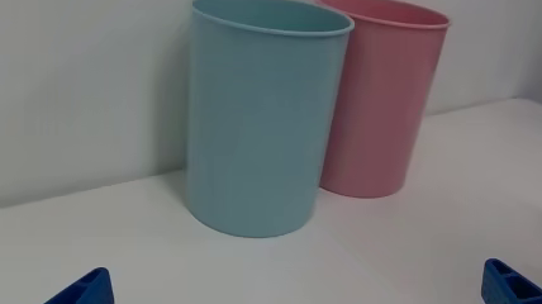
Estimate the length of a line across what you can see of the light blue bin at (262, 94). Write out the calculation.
Real size ~ 13.9 cm
Edges: (188, 112), (330, 121)
Size in the image = sqrt((330 - 188)**2 + (121 - 112)**2) = 142 px
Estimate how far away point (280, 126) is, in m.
0.458
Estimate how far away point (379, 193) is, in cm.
61.2
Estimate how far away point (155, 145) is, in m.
0.581
